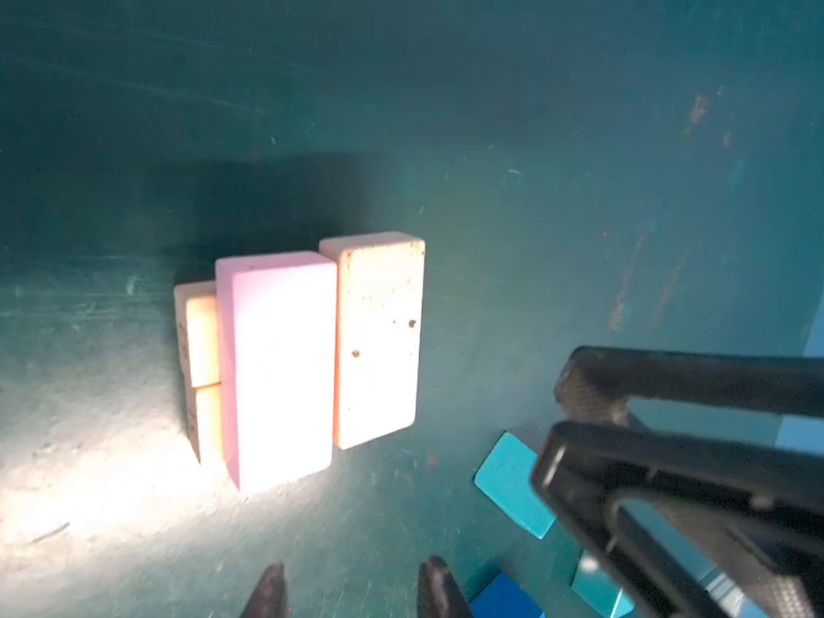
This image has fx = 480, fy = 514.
<question>Which way could the teal cube at 503,474 slide in the image and risk hitting the pink bar, right or left?</question>
<answer>Left</answer>
<question>Scanning the photo from the right edge inward, does the pink bar show up earlier than the teal cube at 503,474?</question>
<answer>No</answer>
<question>If the pink bar and the teal cube at 503,474 were towed in a line straight toward the camera, would the teal cube at 503,474 be in front?</question>
<answer>No</answer>
<question>Does the teal cube at 503,474 miss out on being the less distant of it and the pale block at 383,258 from the lens?</question>
<answer>Yes</answer>
